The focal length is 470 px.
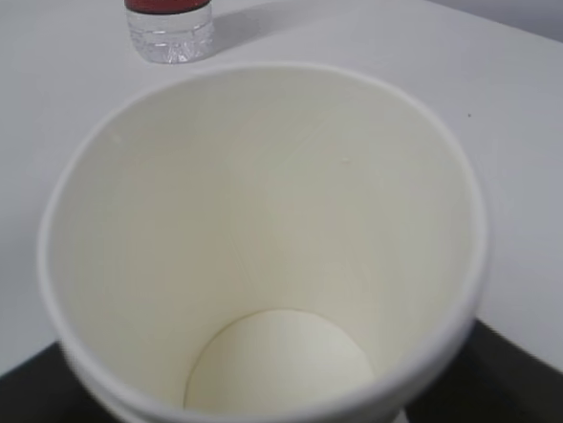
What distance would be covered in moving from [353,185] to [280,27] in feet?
1.10

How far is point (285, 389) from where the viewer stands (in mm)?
146

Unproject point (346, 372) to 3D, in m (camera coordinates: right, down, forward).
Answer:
(0.020, 0.050, 0.148)

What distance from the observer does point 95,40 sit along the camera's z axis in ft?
1.32

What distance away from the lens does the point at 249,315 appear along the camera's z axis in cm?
16.1

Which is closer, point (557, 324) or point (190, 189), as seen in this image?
point (190, 189)

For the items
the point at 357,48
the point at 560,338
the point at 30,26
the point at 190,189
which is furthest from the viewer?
the point at 30,26

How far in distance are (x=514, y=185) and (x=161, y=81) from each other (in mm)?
241

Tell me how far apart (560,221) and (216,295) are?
0.535 ft

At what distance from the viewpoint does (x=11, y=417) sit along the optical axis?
0.211 feet

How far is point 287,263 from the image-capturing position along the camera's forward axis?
14.5 centimetres

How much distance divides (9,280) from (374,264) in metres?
0.16

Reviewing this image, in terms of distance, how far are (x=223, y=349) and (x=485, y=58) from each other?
0.30 meters

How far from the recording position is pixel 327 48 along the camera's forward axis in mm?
374

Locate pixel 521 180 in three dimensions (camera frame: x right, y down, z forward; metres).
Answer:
(0.121, -0.016, 0.238)

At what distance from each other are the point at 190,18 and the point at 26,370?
1.030 ft

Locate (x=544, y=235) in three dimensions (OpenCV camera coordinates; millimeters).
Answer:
(115, 11, 208)

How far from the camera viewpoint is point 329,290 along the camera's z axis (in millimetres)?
147

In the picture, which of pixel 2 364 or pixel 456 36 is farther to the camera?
pixel 456 36

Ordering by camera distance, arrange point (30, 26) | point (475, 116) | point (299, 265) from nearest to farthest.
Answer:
point (299, 265) < point (475, 116) < point (30, 26)

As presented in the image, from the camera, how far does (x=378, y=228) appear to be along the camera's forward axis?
11.5 centimetres

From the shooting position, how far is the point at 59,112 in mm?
308

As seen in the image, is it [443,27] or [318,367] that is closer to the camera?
[318,367]
